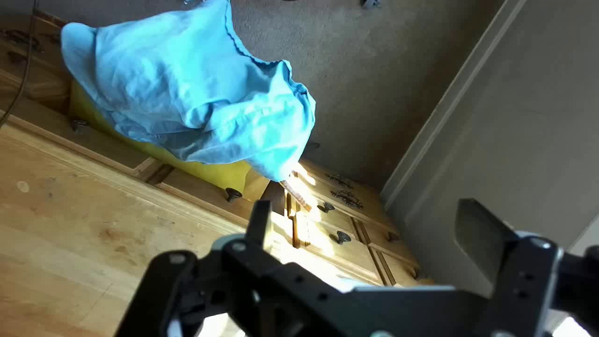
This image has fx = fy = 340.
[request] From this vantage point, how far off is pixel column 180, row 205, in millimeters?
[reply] 500 millimeters
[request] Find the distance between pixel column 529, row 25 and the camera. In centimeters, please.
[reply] 94.2 centimeters
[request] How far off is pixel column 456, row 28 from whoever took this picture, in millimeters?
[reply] 1130 millimeters
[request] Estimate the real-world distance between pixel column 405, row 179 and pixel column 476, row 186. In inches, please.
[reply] 13.2 inches
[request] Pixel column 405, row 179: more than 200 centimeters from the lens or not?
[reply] No
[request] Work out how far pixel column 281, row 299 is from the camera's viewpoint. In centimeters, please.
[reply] 8.7 centimeters
